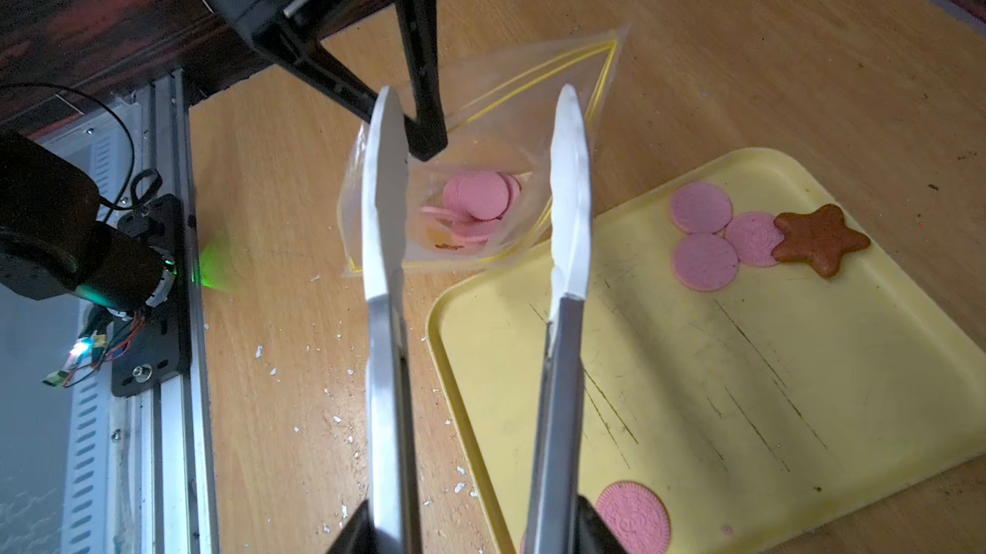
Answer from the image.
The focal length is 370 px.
Input: In a 1x2 grid whose cells are indexed by decreasing x, which cell contains the yellow tray @ x=733, y=378, column 0 or column 1?
Output: Column 0.
Input: If the robot was trying to centre the yellow tray @ x=733, y=378, did its aim overshoot to the left?
Output: Yes.
